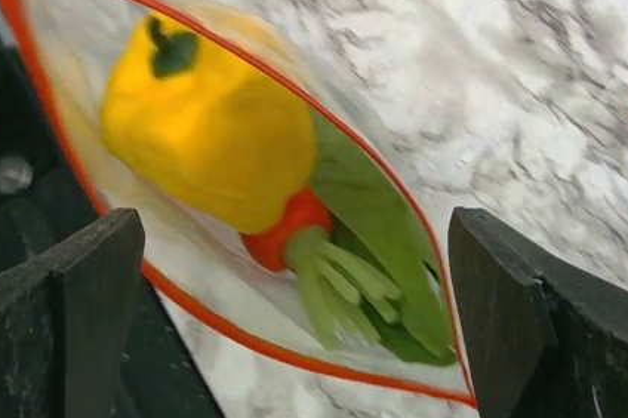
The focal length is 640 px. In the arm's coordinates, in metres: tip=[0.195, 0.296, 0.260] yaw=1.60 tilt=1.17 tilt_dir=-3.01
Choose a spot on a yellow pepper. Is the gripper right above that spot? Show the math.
Yellow pepper: at (205, 125)
Going straight down, the gripper lands at: (414, 283)
Gap right in the picture ≈ -0.046 m
Gap up in the picture ≈ 0.041 m
Picture right, in the arm's axes = (cos(yaw), sin(yaw)) = (cos(1.60), sin(1.60)) = (-0.029, 1.000)
Picture up, in the arm's axes = (-sin(yaw), cos(yaw)) = (-1.000, -0.029)
Move = gap right × picture right + gap up × picture up = -0.046 × (-0.029, 1.000) + 0.041 × (-1.000, -0.029) = (-0.040, -0.047) m
Goal = tip + move = (0.195, 0.296) + (-0.040, -0.047) = (0.155, 0.249) m
Distance to move = √((-0.040)² + (-0.047)²) = 0.062 m
Lined up (within 0.02 m)? 0.062 ≥ 0.02, so no
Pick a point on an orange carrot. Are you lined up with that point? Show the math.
Orange carrot: at (305, 221)
Going straight down, the gripper lands at: (414, 283)
Gap right in the picture ≈ -0.028 m
Gap up in the picture ≈ 0.017 m
Picture right, in the arm's axes = (cos(yaw), sin(yaw)) = (cos(1.60), sin(1.60)) = (-0.029, 1.000)
Picture up, in the arm's axes = (-sin(yaw), cos(yaw)) = (-1.000, -0.029)
Move = gap right × picture right + gap up × picture up = -0.028 × (-0.029, 1.000) + 0.017 × (-1.000, -0.029) = (-0.016, -0.028) m
Goal = tip + move = (0.195, 0.296) + (-0.016, -0.028) = (0.179, 0.268) m
Distance to move = √((-0.016)² + (-0.028)²) = 0.032 m
Lined up (within 0.02 m)? 0.032 ≥ 0.02, so no
